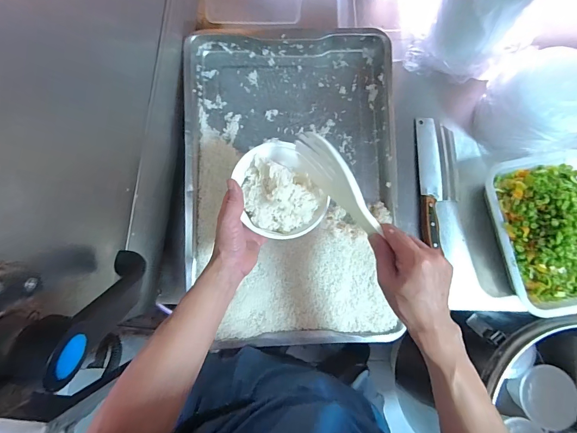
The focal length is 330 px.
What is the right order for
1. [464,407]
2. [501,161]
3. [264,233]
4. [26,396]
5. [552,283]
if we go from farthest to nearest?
[501,161] → [552,283] → [264,233] → [464,407] → [26,396]

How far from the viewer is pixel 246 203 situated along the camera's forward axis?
0.499 metres

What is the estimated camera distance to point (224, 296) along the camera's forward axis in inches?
17.86

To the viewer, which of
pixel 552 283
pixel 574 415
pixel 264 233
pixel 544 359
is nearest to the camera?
pixel 264 233

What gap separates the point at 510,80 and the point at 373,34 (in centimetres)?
26.3

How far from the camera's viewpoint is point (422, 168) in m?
0.667

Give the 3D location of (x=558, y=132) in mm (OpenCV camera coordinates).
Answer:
(477, -149, 570)

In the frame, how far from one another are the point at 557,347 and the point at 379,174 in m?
0.728

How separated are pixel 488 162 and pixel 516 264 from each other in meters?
0.213

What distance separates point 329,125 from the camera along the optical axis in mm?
659

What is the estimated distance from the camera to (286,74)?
66.2 centimetres

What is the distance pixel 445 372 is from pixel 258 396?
234mm

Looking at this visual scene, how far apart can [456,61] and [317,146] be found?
44.3cm

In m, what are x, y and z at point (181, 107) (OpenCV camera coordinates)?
(-0.196, -0.200, 0.598)

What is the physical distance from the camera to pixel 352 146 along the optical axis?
656mm

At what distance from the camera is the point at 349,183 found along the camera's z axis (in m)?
0.412

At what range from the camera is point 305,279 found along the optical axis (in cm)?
60.2

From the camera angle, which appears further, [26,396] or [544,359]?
[544,359]

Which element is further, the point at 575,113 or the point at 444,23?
the point at 444,23

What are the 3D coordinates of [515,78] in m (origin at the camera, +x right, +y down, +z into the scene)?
(0.401, -0.245, 0.566)

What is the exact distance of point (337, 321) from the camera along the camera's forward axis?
59.7 cm

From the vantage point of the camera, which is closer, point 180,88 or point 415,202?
point 180,88

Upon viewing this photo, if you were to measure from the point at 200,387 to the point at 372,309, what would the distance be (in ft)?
1.020
